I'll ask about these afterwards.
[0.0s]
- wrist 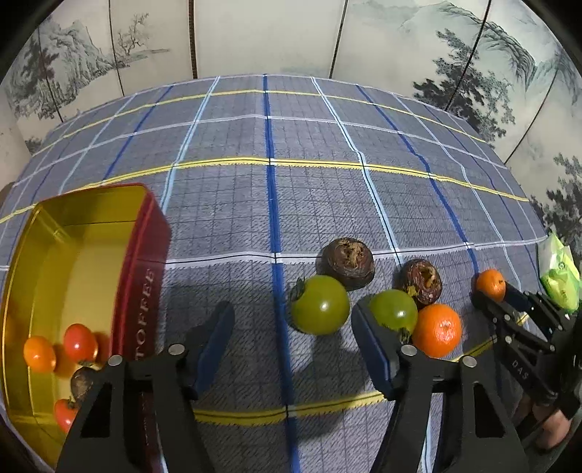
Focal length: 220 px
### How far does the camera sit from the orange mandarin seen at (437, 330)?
11.8 centimetres

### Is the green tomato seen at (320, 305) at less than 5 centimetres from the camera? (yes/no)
No

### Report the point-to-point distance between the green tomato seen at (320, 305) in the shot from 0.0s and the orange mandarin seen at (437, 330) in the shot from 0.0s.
8.4 centimetres

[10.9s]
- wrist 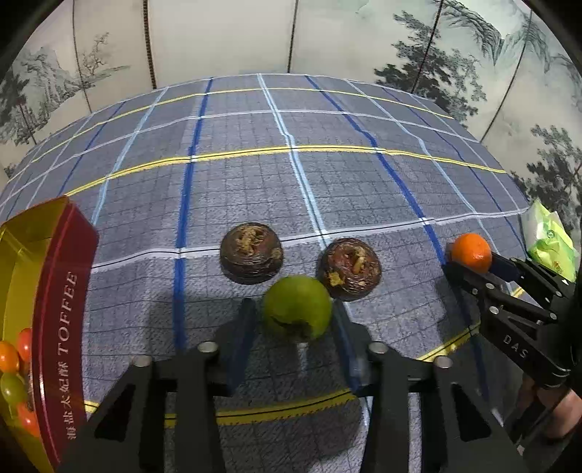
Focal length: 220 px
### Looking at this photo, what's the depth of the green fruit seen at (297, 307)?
10.2 centimetres

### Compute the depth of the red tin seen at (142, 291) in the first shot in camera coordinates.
11.5 centimetres

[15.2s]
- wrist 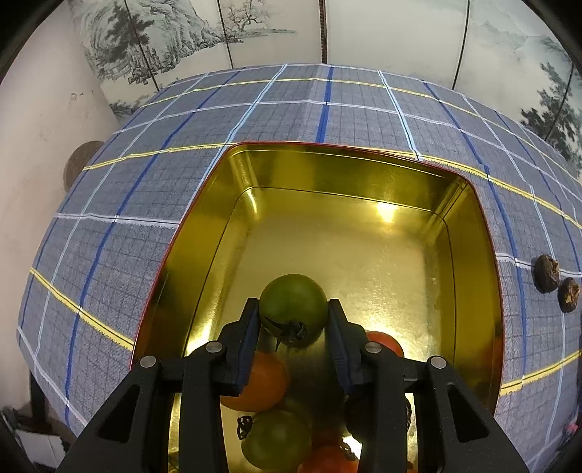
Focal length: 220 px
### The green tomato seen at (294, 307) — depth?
10.1 centimetres

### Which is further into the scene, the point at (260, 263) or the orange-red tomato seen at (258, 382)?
The point at (260, 263)

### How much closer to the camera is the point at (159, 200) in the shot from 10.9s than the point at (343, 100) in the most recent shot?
9.6 centimetres

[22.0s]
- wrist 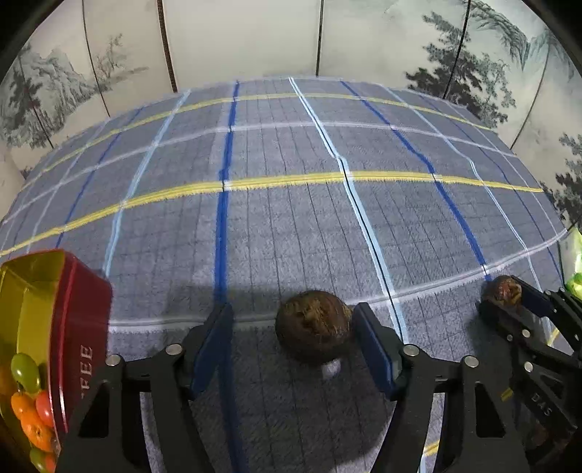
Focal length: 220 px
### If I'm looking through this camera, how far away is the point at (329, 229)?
15.5 centimetres

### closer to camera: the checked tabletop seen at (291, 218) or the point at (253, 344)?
The point at (253, 344)

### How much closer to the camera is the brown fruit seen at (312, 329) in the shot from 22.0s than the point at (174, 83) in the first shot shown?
25.7 centimetres

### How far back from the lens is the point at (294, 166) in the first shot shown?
22.1 centimetres

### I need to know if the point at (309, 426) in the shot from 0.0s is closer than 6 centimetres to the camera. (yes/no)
No

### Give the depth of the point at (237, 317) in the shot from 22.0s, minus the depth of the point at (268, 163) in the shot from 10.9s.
-8.3 centimetres

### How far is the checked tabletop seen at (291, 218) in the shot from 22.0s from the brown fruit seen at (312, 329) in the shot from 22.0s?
8.6 centimetres

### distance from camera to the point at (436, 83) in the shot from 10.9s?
57.5 centimetres

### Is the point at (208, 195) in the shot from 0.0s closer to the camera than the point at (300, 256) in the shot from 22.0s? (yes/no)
No

